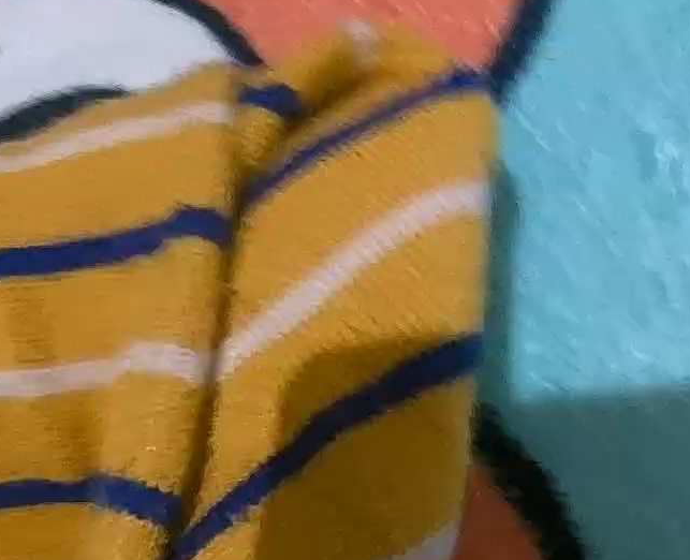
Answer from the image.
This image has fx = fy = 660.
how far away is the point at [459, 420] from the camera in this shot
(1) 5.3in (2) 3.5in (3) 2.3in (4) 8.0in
2
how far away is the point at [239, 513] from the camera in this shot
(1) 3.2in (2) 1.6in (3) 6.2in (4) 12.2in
1
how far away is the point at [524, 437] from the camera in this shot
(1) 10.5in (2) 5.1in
2
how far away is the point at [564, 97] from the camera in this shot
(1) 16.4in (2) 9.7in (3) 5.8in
3
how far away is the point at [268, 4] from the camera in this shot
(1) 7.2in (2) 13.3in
1
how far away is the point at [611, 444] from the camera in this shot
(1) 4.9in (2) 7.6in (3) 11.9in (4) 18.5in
1
